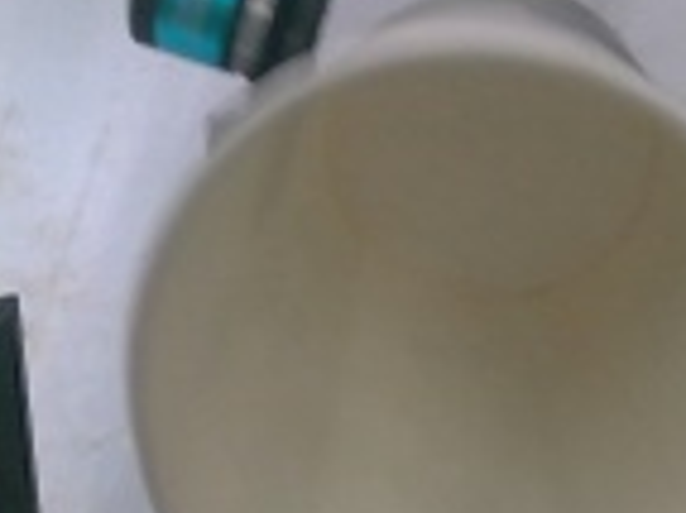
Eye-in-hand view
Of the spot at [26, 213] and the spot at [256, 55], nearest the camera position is the spot at [256, 55].
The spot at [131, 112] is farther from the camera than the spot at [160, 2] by 0.11 metres.
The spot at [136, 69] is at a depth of 0.25 metres.
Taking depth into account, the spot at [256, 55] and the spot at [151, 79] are 0.12 metres apart.
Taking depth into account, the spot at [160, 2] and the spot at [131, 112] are 0.12 metres apart.
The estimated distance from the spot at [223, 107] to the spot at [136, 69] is 0.02 metres.
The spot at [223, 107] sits 0.24 metres from the camera.
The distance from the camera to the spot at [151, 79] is 0.25 metres.
